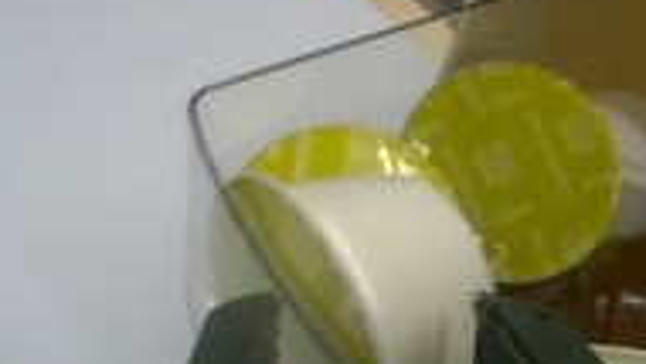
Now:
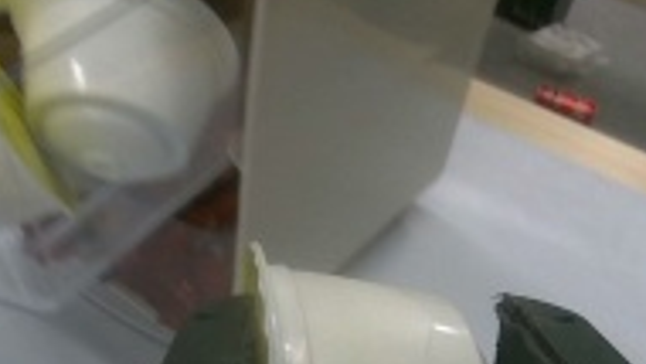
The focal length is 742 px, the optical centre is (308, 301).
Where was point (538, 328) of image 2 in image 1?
on the gripper
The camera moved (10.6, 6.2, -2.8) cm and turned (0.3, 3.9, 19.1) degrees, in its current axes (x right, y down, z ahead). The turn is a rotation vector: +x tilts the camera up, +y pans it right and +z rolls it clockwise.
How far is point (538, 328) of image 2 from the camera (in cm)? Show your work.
Match in image 1: it moves with the camera, so can't triangulate
Depth by eye ≈ 8.9 cm
